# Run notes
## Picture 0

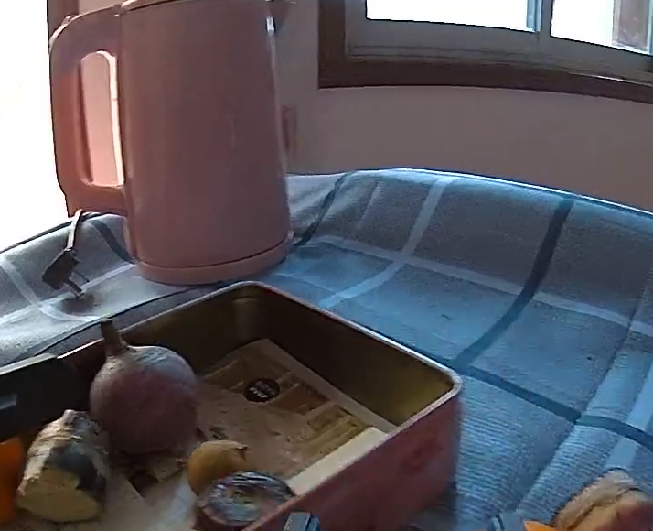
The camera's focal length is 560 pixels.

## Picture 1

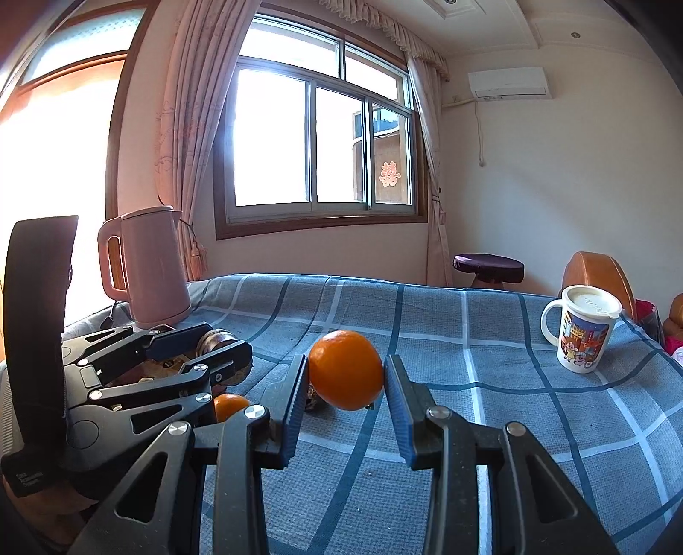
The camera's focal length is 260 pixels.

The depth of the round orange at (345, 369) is 4 in.
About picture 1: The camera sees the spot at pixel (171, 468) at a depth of 2 in.
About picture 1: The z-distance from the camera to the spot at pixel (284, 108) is 50 in.
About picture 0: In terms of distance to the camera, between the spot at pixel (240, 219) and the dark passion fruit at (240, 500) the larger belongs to the spot at pixel (240, 219).
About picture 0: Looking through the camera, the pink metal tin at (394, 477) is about 7 in away.
